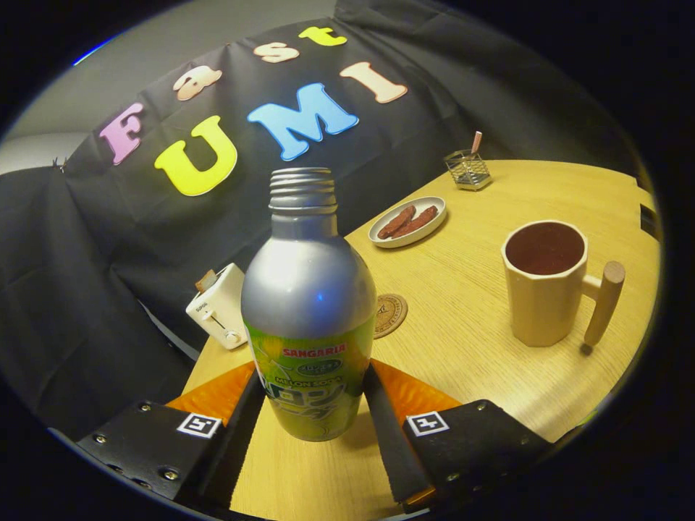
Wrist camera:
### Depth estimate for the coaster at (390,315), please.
31.8 centimeters.

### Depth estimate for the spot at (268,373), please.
9.5 centimeters.

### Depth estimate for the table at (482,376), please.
17.0 centimeters.

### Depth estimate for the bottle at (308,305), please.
8.2 centimeters.

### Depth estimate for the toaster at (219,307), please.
40.3 centimeters.

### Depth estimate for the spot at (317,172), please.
8.6 centimeters.

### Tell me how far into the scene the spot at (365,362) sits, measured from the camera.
11.0 centimeters.

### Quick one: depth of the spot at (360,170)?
72.8 centimeters.

